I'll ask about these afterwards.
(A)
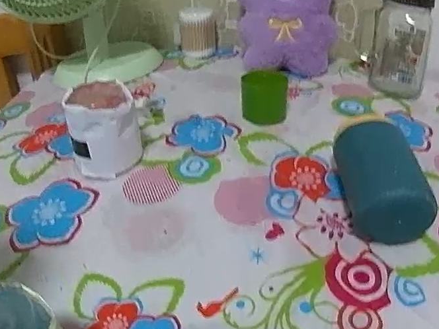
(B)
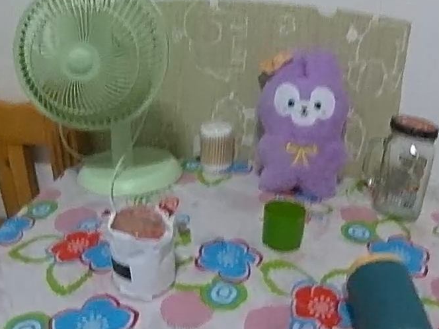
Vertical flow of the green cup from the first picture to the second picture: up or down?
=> Down
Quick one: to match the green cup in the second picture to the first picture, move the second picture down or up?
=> Up
